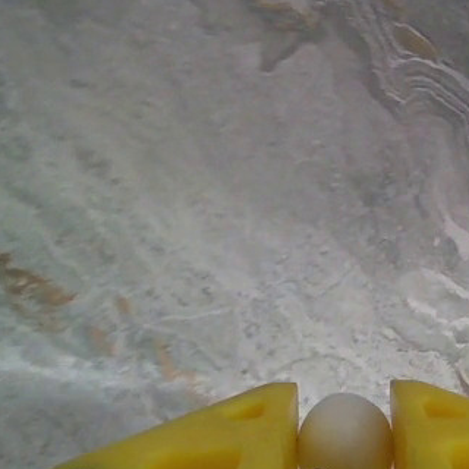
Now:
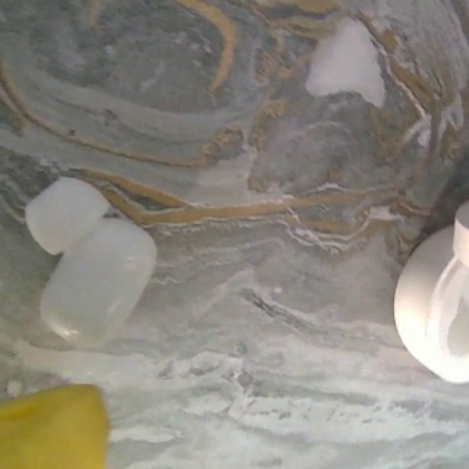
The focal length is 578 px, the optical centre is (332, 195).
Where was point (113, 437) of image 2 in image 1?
[462, 294]
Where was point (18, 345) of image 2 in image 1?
[446, 216]
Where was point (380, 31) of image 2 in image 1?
out of view
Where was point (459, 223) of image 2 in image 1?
out of view
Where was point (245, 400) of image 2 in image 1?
out of view
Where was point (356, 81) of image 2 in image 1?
out of view
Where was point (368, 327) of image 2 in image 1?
out of view
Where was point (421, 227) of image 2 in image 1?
out of view
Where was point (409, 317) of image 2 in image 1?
out of view
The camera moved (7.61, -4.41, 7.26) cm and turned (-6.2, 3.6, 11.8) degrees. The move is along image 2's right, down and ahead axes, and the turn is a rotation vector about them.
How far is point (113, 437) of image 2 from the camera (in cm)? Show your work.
Match in image 1: (462, 294)
Lens distortion: small
With the camera's turn undone = (462, 294) rotated by (6.2, -3.6, -11.8) degrees = (434, 206)
Disparity in x = 434 - 113 = 321 px
Pixels from centre = 434 - 332 = 102 px
Depth = (focal length · move right - pixels from centre · move ahead) / disparity = (578 · 7.61 - 102 · 7.26) / 321 = (4398.58 - 740.52) / 321 = 3658.06 / 321 = 11.4 cm
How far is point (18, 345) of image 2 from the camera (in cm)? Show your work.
Match in image 1: (446, 216)
Lens distortion: small
With the camera's turn undone = (446, 216) rotated by (6.2, -3.6, -11.8) degrees = (405, 134)
Disparity in x = 405 - 18 = 387 px
Pixels from centre = 405 - 332 = 73 px
Depth = (focal length · move right - pixels from centre · move ahead) / disparity = (578 · 7.61 - 73 · 7.26) / 387 = (4398.58 - 529.98) / 387 = 3868.6 / 387 = 10.0 cm
